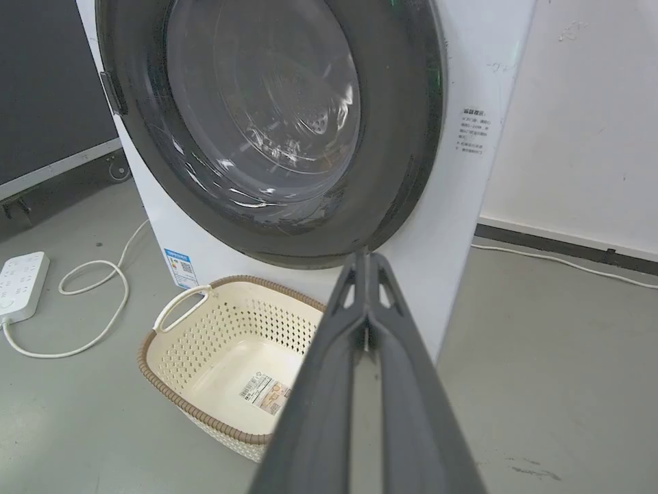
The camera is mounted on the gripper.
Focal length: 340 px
the spot at (136, 94) camera distance (m)	0.50
the spot at (51, 151)/the spot at (274, 226) farther from lens	spot at (51, 151)
est. distance the spot at (279, 238) to the spot at (274, 226) (m)	0.02
dist the spot at (51, 151) to the spot at (198, 64) (m)	0.88
the spot at (198, 64) camera distance (m)	0.49
est. distance the spot at (511, 463) to the spot at (136, 94) (m)	0.81
